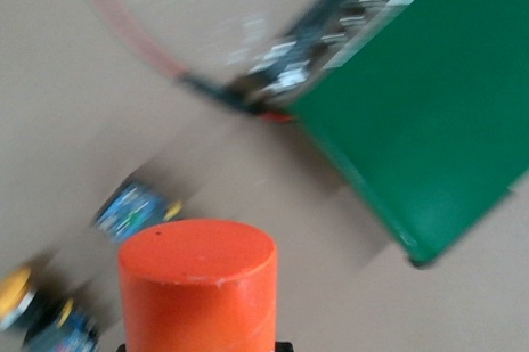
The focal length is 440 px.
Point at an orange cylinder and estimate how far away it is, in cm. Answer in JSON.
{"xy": [198, 277], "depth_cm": 11.2}
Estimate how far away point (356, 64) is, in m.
0.243
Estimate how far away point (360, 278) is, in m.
0.375
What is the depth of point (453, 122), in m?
0.266
